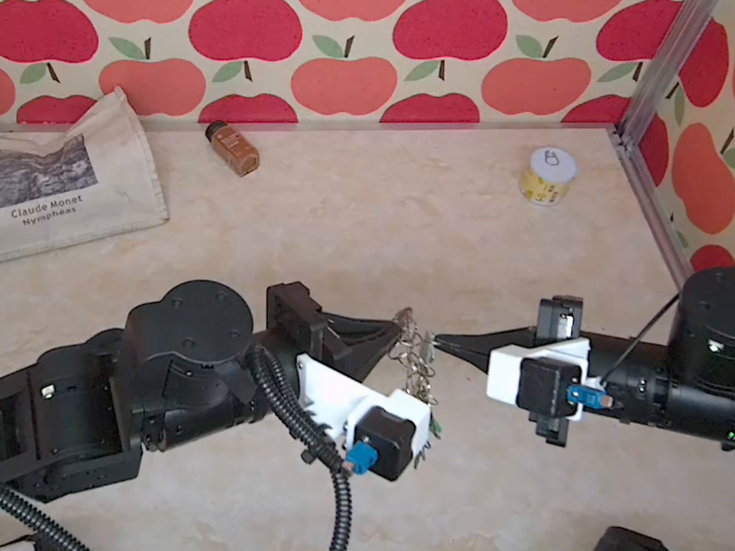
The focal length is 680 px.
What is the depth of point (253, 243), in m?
1.077
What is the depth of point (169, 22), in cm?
112.1
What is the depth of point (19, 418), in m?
0.413
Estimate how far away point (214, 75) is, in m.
1.204
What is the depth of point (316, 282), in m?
1.039
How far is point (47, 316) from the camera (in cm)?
100.0
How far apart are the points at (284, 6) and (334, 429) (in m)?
0.808
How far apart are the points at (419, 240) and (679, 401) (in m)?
0.647
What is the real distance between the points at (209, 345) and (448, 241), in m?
0.777
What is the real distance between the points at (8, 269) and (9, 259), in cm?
1.6
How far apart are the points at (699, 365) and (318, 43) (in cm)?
84.6
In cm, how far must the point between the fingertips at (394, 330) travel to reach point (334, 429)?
13.0
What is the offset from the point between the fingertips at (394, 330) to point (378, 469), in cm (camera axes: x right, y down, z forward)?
-3.3, 5.8, -12.8
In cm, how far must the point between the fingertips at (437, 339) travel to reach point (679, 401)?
16.5
